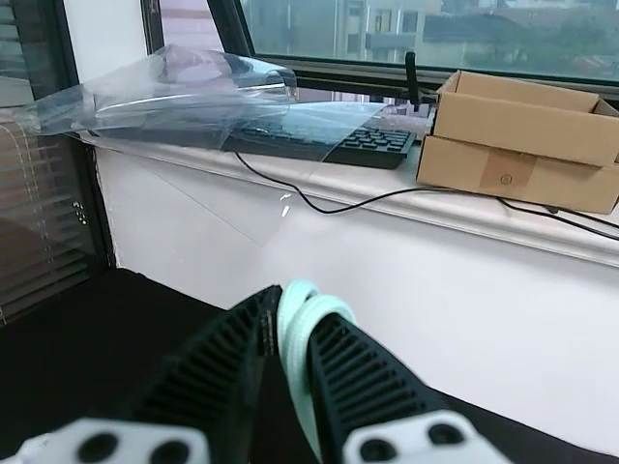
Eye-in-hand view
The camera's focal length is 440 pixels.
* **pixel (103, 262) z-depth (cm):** 80.1
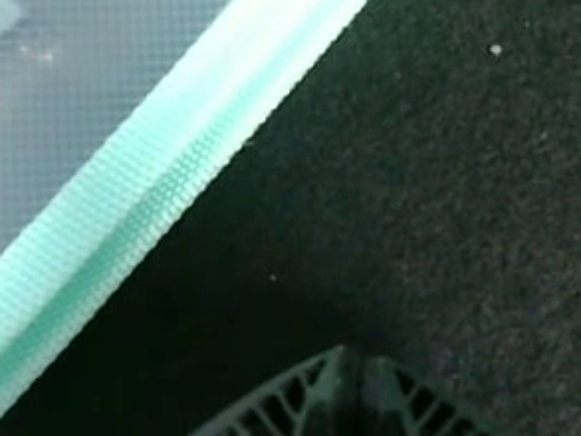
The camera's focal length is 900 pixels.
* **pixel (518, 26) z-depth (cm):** 15.9
